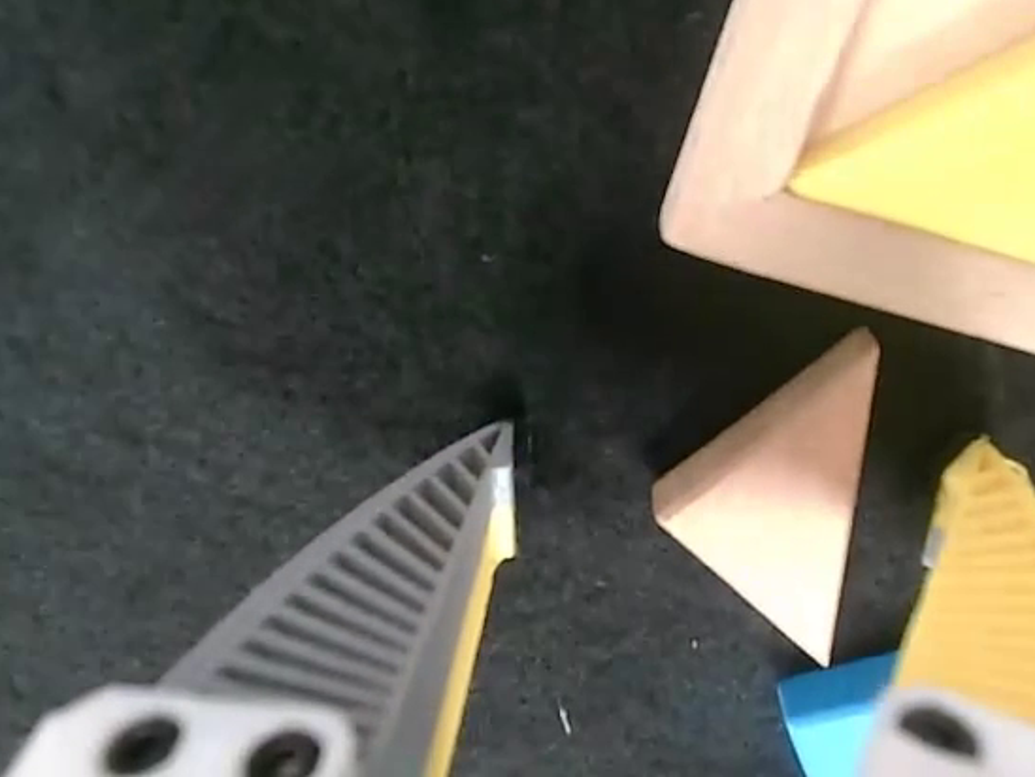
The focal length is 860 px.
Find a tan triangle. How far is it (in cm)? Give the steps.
Location: (760, 504)
Opposite edges: (675, 469), (854, 498)
Span in pixels = √((854 − 675)² + (498 − 469)²) = 181 px
True span ≈ 2.2 cm
Distance from the camera = focal length × true span / span in pixels = 860 × 2.2 / 181 = 10.5 cm
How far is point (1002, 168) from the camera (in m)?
0.089
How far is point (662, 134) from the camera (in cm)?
9.3
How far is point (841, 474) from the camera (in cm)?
10.6
